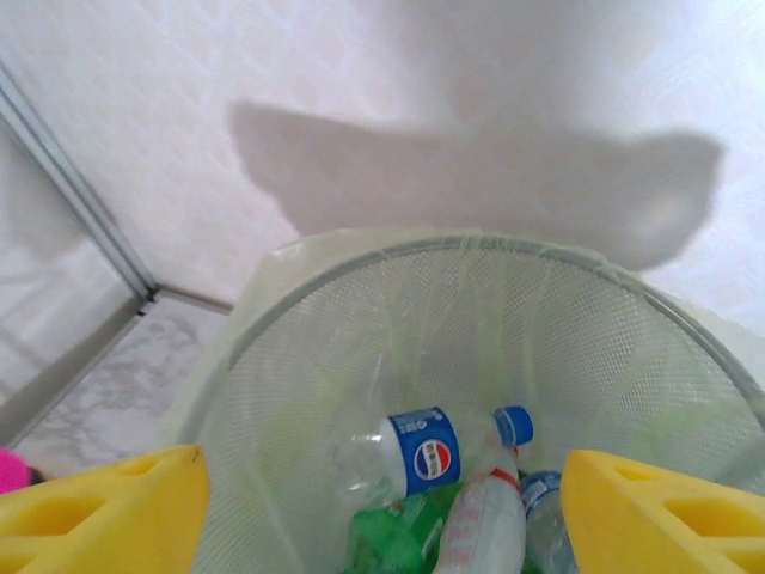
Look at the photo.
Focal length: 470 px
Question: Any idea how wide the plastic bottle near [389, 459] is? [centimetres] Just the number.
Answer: 5.4

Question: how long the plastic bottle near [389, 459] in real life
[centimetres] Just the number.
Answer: 15.2

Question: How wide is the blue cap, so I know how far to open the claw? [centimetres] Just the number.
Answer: 2.7

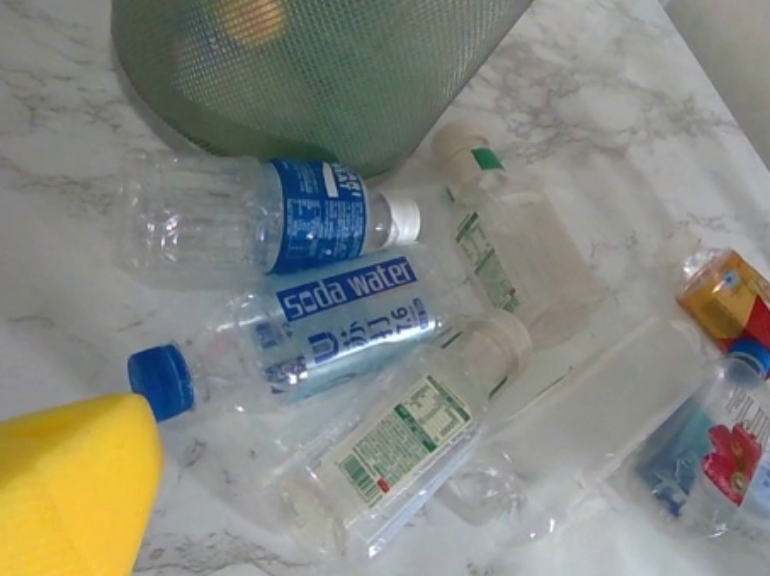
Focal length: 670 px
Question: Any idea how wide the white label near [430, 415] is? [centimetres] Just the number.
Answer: 2.8

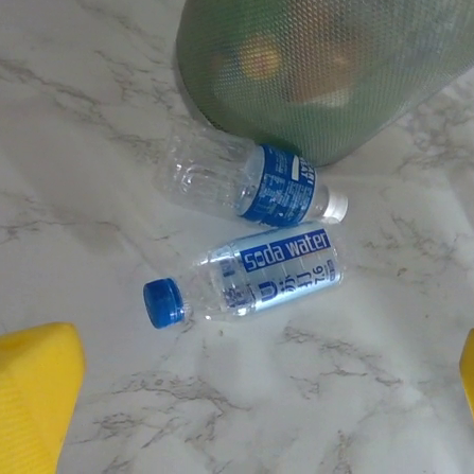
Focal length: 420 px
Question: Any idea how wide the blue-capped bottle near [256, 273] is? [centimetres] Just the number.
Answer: 5.3

